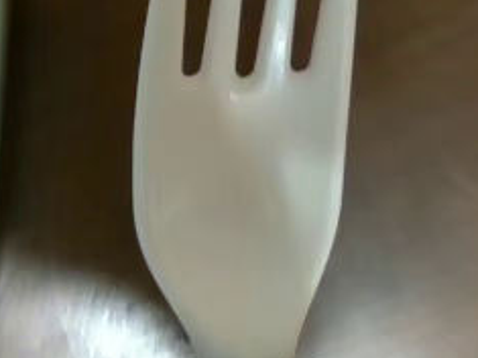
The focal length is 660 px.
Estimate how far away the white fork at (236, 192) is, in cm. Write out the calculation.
True size ≈ 2.8 cm
Edges: (135, 183), (338, 201)
Size in the image = √((338 - 135)² + (201 - 183)²) = 204 px
Depth = focal length × true size / size in the image = 660 × 2.8 / 204 = 9.1 cm
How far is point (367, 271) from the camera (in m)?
0.101
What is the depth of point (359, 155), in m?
0.094
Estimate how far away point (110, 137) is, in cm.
9.1
